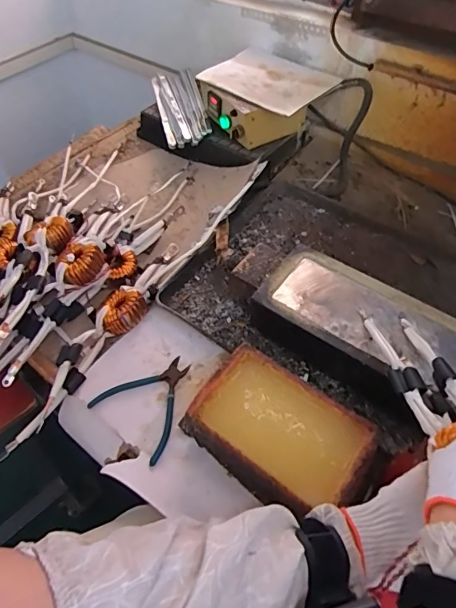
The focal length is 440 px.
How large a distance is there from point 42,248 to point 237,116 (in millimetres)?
485

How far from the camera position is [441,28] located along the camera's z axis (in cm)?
78.7

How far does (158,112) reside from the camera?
102.1 cm

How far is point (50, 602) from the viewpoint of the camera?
0.823ft

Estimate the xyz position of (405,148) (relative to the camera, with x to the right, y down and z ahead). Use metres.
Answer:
(0.388, -0.345, 0.984)

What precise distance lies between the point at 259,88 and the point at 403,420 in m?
0.69

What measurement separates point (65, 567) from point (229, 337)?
0.45 meters

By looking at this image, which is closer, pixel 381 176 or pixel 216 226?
pixel 216 226

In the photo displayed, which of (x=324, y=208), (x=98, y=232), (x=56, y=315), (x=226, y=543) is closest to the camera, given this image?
(x=226, y=543)

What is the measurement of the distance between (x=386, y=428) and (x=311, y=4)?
89.4 centimetres

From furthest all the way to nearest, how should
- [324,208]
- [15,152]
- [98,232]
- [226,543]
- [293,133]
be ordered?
1. [15,152]
2. [293,133]
3. [324,208]
4. [98,232]
5. [226,543]

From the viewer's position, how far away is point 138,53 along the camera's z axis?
124.3 centimetres

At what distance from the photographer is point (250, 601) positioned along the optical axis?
0.33 meters

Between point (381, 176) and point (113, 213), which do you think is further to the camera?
point (381, 176)

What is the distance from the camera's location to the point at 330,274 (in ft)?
2.23

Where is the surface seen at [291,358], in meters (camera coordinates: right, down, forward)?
(0.092, 0.079, 0.683)

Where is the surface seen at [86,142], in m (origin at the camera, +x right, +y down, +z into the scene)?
(-0.344, -0.392, 1.019)

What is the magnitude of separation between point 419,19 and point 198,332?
2.292ft

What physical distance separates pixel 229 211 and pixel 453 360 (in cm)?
42.4

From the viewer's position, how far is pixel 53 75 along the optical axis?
1284 millimetres

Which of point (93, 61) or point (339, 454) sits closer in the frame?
point (339, 454)

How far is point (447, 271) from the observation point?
799 mm

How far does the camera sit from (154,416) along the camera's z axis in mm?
614
